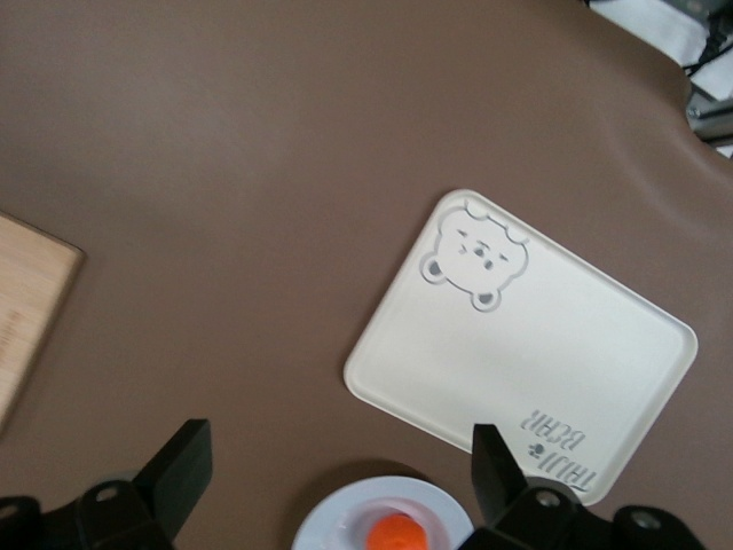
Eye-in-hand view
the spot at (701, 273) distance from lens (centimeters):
53.9
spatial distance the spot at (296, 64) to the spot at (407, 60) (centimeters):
11.7
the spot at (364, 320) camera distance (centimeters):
50.6
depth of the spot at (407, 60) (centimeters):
46.9
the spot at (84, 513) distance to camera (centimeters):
10.0
